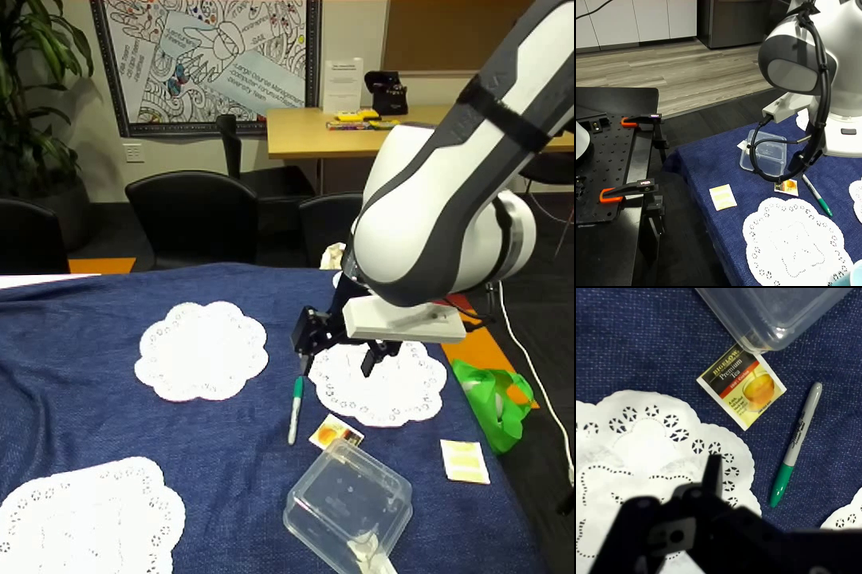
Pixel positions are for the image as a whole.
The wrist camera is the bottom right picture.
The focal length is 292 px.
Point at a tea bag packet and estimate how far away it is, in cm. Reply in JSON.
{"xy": [743, 387], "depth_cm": 25.6}
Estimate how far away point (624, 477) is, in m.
0.26
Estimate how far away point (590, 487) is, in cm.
25.5
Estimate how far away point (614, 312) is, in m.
0.21
